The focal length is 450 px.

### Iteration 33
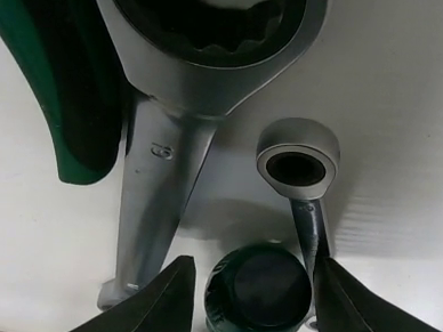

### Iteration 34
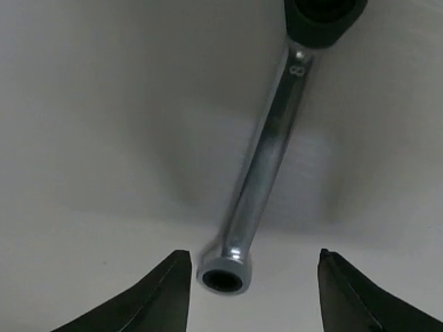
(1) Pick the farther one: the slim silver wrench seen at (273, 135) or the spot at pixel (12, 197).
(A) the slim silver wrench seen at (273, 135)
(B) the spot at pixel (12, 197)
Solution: (B)
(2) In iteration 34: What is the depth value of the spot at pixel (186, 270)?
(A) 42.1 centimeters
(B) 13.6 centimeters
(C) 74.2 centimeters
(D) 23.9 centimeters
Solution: (B)
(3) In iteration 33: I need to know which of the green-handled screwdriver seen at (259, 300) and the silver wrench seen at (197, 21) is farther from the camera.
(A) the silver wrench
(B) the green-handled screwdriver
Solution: (B)
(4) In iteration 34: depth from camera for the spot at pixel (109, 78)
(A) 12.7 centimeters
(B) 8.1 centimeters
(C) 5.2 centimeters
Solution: (A)
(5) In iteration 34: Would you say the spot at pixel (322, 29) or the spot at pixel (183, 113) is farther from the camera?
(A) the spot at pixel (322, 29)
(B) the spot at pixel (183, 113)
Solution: (B)
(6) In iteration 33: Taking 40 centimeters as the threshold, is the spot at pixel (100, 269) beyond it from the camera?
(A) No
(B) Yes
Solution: (A)
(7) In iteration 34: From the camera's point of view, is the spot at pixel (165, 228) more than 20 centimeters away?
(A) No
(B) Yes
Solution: (A)
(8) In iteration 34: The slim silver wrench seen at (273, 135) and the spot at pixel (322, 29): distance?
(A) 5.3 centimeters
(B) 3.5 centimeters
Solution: (B)
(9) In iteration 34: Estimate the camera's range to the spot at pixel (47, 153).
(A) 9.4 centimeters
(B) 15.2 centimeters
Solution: (B)
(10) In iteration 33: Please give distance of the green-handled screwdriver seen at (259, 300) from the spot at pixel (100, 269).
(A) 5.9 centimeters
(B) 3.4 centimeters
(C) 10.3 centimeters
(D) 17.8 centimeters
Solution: (C)
